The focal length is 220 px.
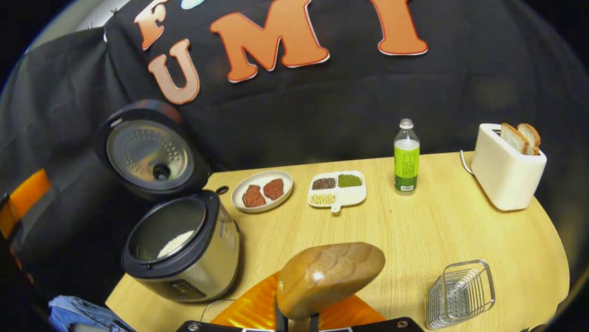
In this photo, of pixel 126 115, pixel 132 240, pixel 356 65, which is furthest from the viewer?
pixel 356 65

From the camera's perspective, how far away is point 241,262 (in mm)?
415

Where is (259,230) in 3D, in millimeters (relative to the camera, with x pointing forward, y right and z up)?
(510, -90, -184)

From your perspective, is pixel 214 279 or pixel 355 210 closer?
pixel 214 279

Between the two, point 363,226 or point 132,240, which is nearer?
point 132,240

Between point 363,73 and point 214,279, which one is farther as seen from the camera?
point 363,73

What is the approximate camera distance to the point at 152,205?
0.409 metres

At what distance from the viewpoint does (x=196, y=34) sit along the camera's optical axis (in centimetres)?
55.3

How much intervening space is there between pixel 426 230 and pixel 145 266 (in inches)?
21.11

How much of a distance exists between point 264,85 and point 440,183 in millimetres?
642

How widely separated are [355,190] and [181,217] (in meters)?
0.432

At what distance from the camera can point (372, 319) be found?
0.073 m

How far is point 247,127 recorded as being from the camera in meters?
0.768

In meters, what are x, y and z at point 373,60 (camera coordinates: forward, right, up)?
(0.539, 0.239, 0.369)

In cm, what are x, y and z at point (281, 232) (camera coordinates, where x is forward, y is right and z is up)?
(48.2, -3.1, -18.1)

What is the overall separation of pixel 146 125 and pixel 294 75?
1.590 ft

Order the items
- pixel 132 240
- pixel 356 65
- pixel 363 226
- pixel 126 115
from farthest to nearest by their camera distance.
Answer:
pixel 356 65 > pixel 363 226 > pixel 132 240 > pixel 126 115

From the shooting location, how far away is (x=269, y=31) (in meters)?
0.540

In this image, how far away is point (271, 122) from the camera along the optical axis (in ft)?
2.419

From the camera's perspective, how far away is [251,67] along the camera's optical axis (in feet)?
2.053

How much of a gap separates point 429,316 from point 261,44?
854mm

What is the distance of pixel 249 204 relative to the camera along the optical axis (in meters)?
0.598

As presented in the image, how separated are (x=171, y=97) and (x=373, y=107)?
0.780 metres
